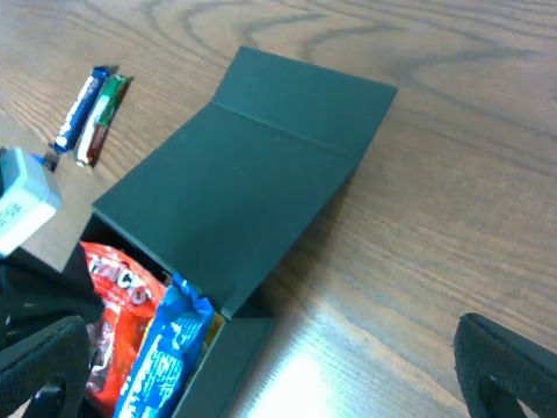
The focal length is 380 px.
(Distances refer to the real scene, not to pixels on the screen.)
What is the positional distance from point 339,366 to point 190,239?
0.546 feet

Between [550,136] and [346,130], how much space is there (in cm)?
16.2

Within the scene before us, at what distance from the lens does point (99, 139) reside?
20.22 inches

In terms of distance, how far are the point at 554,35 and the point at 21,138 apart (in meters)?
0.721

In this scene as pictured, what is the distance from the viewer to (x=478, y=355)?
0.278ft

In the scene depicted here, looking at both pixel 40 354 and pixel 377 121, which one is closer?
pixel 40 354

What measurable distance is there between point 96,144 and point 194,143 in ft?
0.624

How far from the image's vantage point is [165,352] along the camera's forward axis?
28.7cm

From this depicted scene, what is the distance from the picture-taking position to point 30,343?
7.7cm

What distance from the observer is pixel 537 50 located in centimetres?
31.1

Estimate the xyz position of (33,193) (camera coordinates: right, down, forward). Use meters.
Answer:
(-0.117, -0.007, 0.175)

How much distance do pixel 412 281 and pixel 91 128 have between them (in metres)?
0.448

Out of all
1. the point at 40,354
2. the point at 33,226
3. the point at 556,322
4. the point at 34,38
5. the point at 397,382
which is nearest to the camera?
the point at 40,354

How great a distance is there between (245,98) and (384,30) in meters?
0.161

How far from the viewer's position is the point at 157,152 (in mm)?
411

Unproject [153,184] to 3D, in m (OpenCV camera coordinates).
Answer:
(-0.128, -0.026, 0.382)

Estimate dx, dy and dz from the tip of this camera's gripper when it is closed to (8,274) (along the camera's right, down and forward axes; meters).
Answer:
(-0.147, 0.002, 0.109)

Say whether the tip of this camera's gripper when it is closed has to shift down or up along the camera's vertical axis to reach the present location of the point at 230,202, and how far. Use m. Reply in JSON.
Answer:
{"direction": "up", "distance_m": 0.040}

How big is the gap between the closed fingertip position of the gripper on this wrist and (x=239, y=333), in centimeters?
22.4

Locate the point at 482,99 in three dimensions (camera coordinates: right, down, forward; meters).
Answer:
(0.171, -0.092, 0.320)

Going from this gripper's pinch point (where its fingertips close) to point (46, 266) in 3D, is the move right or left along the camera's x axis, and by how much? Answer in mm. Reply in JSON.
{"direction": "left", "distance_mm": 147}

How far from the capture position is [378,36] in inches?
14.76

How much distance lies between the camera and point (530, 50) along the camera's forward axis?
12.31 inches

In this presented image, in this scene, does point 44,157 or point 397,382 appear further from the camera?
point 44,157

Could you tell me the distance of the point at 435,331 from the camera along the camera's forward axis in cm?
29.4

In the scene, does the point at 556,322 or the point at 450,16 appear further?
the point at 450,16

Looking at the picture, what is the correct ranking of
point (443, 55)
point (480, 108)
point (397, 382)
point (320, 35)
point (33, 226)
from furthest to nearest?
point (320, 35) > point (443, 55) > point (480, 108) > point (397, 382) > point (33, 226)
